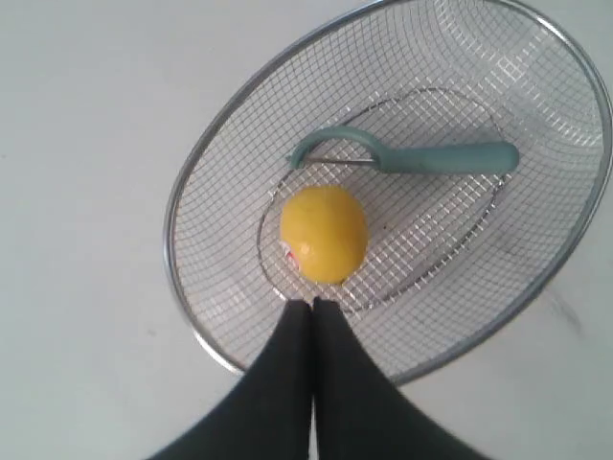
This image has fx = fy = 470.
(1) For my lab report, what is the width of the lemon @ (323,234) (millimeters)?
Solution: 56 millimeters
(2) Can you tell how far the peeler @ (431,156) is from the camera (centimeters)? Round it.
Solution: 33 centimeters
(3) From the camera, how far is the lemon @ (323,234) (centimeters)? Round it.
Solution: 29 centimeters
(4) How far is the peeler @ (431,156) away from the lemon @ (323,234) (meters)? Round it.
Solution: 0.10 meters
